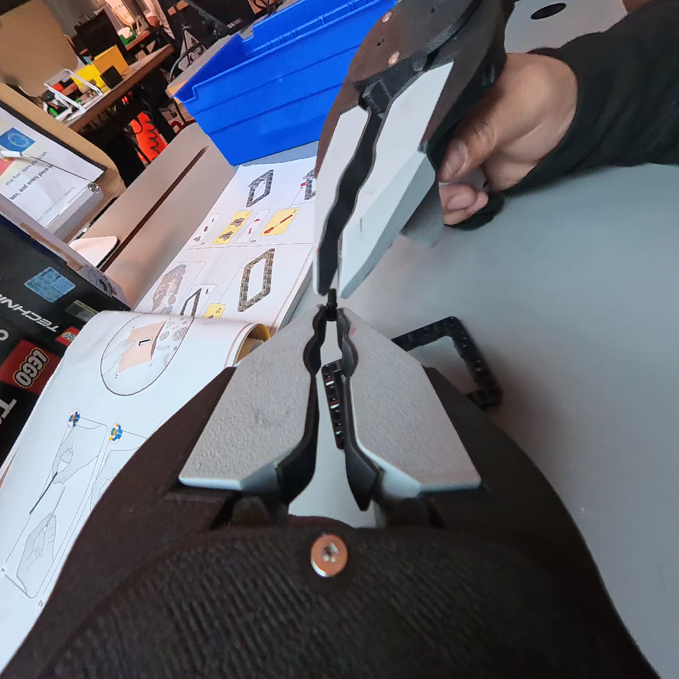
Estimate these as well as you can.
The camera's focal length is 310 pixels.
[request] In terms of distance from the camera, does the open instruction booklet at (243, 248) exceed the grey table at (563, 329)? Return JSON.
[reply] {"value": true}
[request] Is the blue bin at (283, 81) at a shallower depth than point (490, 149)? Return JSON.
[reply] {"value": false}
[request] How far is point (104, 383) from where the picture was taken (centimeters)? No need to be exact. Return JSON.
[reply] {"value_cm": 23}
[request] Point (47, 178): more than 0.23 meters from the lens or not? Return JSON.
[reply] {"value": true}
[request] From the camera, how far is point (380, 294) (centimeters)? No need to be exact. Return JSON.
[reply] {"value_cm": 22}
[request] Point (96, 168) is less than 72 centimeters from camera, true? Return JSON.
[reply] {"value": true}
